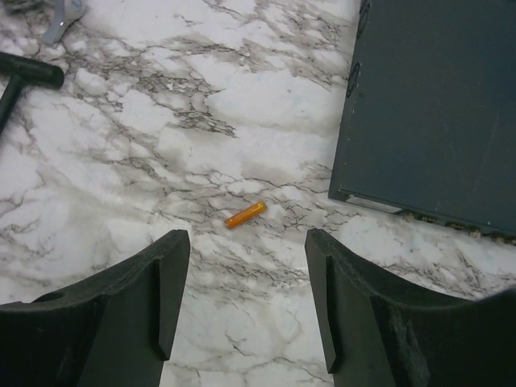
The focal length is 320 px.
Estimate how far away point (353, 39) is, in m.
0.376
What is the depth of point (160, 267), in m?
0.106
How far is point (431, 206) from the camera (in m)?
0.285
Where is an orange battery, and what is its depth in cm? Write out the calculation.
Position in the image: (259, 207)
Edge pixels: (226, 225), (264, 204)
Size in pixels = sqrt((264 - 226)^2 + (225 - 204)^2) = 43 px
Real size: about 4.2 cm
Distance from the camera = focal length * real size / size in pixels = 320 * 4.2 / 43 = 31.3 cm
